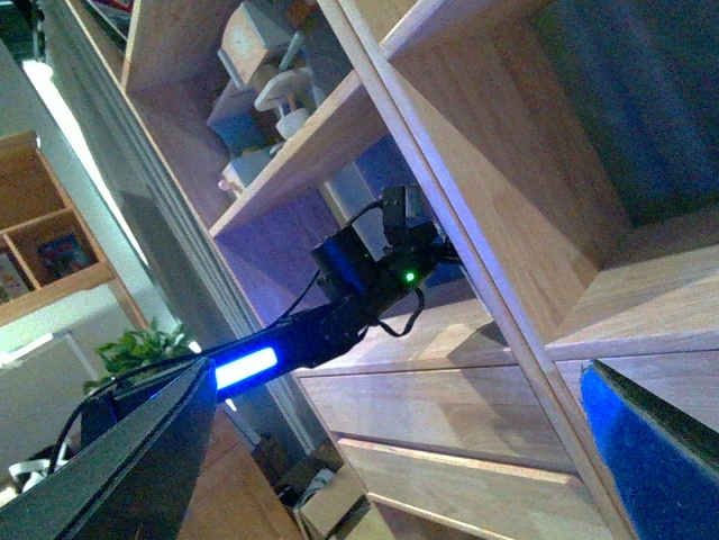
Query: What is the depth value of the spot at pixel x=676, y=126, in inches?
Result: In camera coordinates, the spot at pixel x=676, y=126 has a depth of 24.7 inches.
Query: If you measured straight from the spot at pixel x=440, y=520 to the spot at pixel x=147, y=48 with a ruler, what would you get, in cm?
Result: A string stretched from the spot at pixel x=440, y=520 to the spot at pixel x=147, y=48 would measure 97.3 centimetres.
